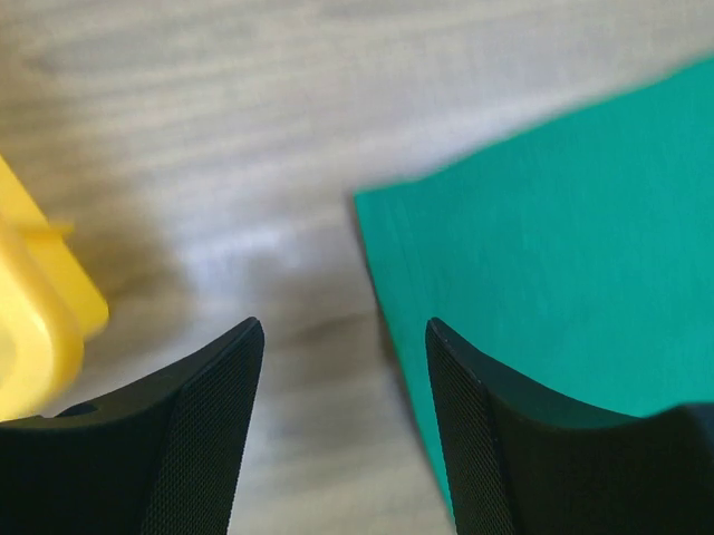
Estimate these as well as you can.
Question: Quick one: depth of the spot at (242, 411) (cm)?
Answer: 12.1 cm

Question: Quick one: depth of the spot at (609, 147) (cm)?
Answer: 18.6 cm

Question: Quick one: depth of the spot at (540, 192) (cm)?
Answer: 18.6 cm

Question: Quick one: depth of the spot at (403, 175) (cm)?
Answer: 18.3 cm

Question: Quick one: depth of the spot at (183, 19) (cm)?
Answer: 17.1 cm

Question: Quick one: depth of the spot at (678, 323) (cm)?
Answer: 19.6 cm

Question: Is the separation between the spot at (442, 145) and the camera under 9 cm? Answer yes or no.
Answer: no

